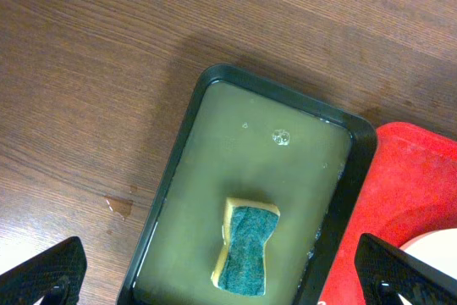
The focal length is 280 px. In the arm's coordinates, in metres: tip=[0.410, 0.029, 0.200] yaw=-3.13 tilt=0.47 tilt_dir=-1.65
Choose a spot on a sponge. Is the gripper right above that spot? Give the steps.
Sponge: pixel (250, 216)
Going straight down, the gripper lands at: (212, 185)
Offset right in the image ≈ 0.039 m
Offset up in the image ≈ -0.027 m
Image right, in the arm's axes = (cos(yaw), sin(yaw)) = (cos(-3.13), sin(-3.13)) = (-1.000, -0.012)
Image up, in the arm's axes = (-sin(yaw), cos(yaw)) = (0.012, -1.000)
Move = offset right * image right + offset up * image up = 0.039 * (-1.000, -0.012) + (-0.027) * (0.012, -1.000) = (-0.039, 0.027) m
New position = tip + move = (0.410, 0.029) + (-0.039, 0.027) = (0.371, 0.056) m
Length of the move = sqrt((-0.039)^2 + 0.027^2) = 0.047 m
Lined up (within 0.02 m)? 0.047 >= 0.02, so no
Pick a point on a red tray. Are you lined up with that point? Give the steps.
Red tray: pixel (426, 195)
Going straight down, the gripper lands at: (212, 185)
Offset right in the image ≈ 0.249 m
Offset up in the image ≈ -0.010 m
Image right, in the arm's axes = (cos(yaw), sin(yaw)) = (cos(-3.13), sin(-3.13)) = (-1.000, -0.012)
Image up, in the arm's axes = (-sin(yaw), cos(yaw)) = (0.012, -1.000)
Move = offset right * image right + offset up * image up = 0.249 * (-1.000, -0.012) + (-0.010) * (0.012, -1.000) = (-0.249, 0.007) m
New position = tip + move = (0.410, 0.029) + (-0.249, 0.007) = (0.161, 0.036) m
Length of the move = sqrt((-0.249)^2 + 0.007^2) = 0.249 m
Lined up (within 0.02 m)? 0.249 >= 0.02, so no
